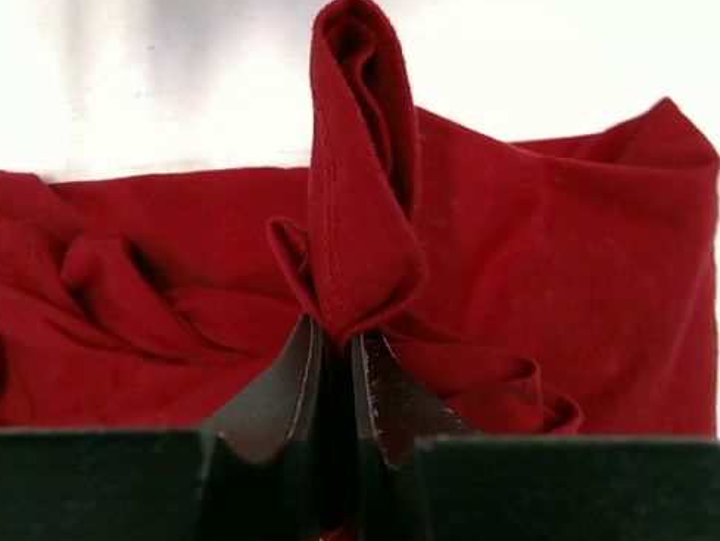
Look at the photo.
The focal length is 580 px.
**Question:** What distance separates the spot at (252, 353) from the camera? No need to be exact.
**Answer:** ~26 centimetres

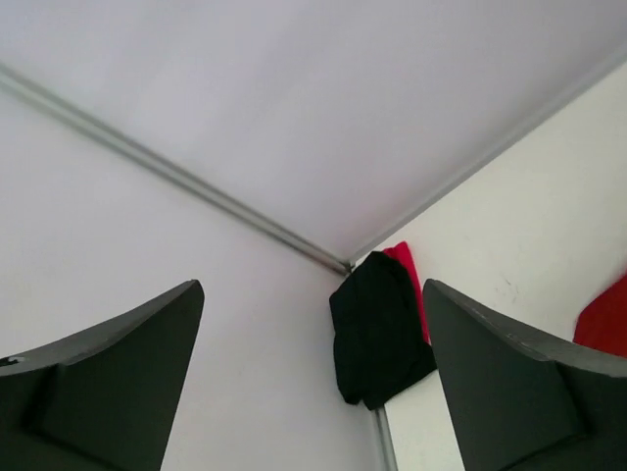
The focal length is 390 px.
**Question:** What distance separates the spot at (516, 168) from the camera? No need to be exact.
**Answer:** ~63 centimetres

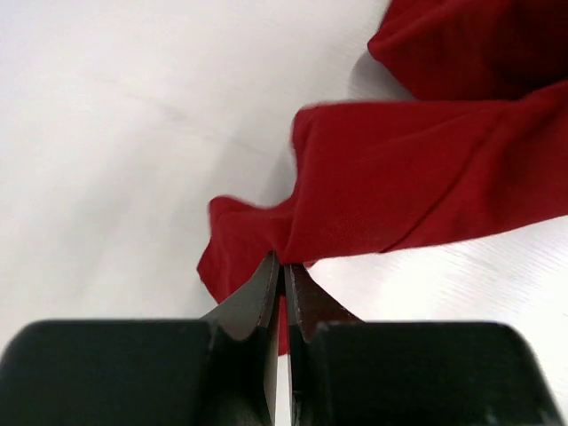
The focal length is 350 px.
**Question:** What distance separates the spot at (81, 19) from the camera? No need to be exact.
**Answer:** ~33 centimetres

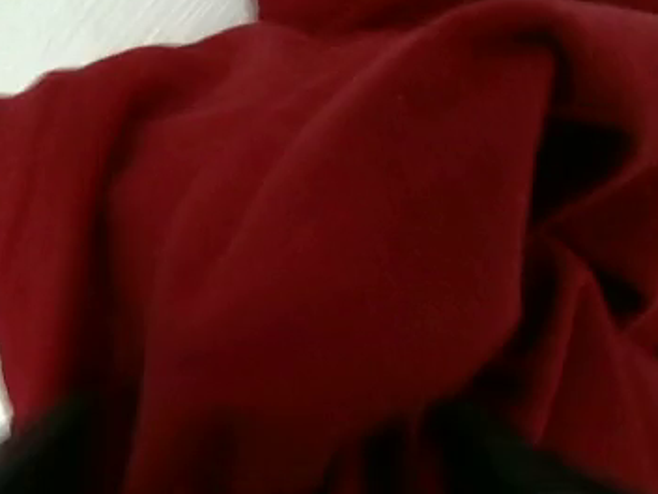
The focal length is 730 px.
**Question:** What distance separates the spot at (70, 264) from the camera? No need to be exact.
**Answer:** ~14 centimetres

